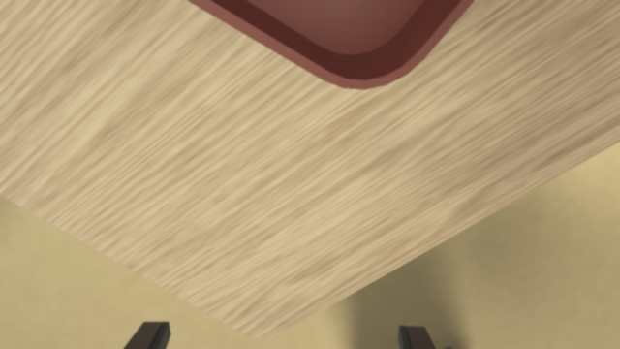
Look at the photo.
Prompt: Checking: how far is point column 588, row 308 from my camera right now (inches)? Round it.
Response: 82 inches

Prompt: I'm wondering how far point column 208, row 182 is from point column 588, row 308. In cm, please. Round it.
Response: 218 centimetres

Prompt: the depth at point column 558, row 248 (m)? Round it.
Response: 1.80 metres

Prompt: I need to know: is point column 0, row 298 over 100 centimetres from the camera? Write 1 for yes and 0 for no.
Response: 1

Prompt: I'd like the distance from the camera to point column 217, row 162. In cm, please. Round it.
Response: 41 centimetres

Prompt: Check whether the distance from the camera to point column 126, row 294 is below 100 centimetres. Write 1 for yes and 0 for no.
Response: 0

